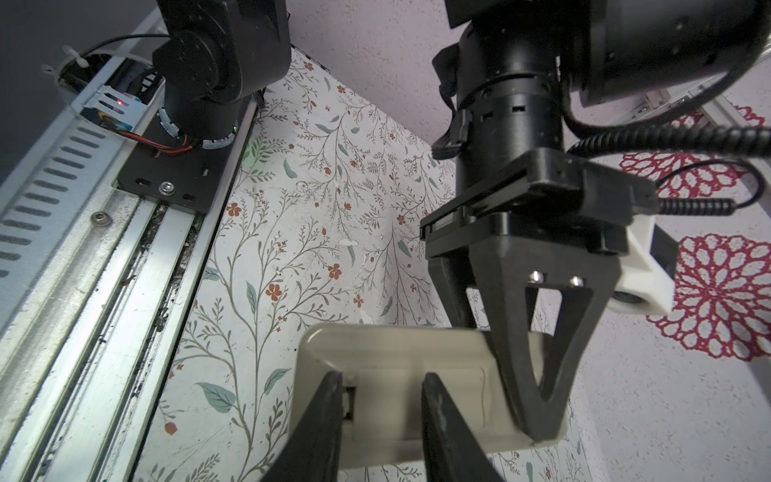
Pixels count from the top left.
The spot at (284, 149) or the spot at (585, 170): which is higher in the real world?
spot at (585, 170)
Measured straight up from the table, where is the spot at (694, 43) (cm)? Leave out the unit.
31.6
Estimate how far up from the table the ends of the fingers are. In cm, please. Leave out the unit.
19.7
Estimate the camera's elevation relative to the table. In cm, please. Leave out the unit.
28.2
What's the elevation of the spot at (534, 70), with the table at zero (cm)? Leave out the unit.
26.7
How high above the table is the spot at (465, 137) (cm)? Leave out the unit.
22.9
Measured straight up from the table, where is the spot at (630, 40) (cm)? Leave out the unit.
30.1
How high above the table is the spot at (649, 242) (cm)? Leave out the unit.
26.8
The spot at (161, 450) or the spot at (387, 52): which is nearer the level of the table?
spot at (161, 450)
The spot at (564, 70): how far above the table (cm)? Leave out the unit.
27.6
